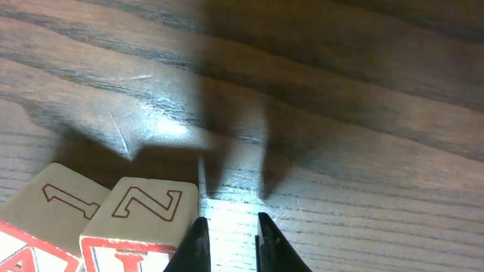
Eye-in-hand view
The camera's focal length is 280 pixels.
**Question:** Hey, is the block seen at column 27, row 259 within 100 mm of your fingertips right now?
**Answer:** Yep

